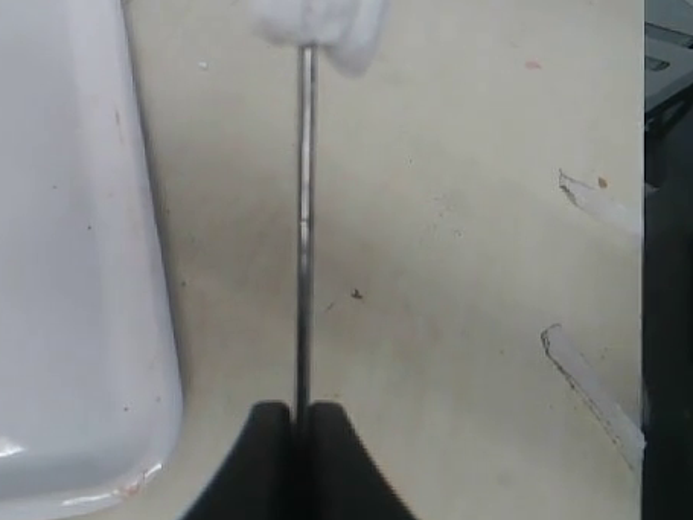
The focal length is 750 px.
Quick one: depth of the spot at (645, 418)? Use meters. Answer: It's roughly 0.353 m from the lens.
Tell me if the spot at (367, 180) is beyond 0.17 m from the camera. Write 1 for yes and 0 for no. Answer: 1
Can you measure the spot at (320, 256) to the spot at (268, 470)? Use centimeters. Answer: Roughly 21.0 cm in a straight line.
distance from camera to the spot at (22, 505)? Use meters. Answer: I'd estimate 0.198 m.
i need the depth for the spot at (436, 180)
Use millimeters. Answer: About 358 mm from the camera.
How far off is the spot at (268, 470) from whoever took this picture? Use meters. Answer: 0.092 m, roughly.
